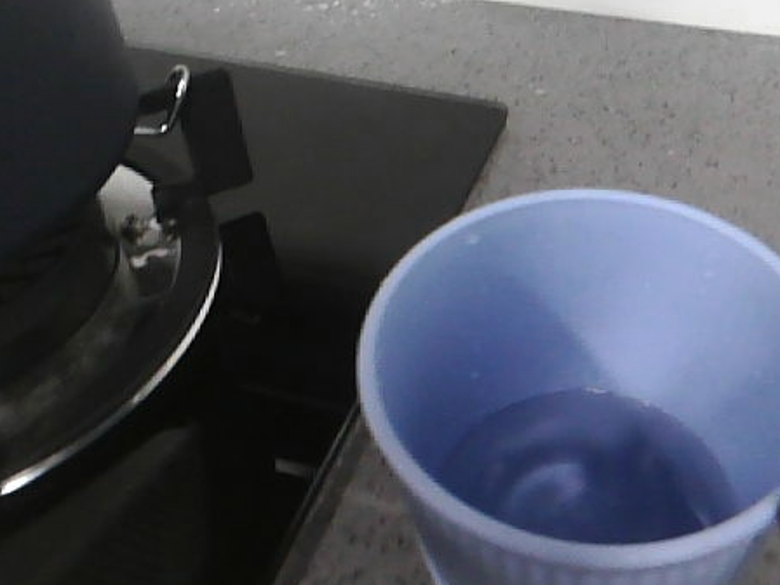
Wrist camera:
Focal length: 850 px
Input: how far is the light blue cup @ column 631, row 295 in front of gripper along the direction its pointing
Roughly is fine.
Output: 7 cm along the approach axis.
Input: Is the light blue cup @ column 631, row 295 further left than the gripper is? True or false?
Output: False
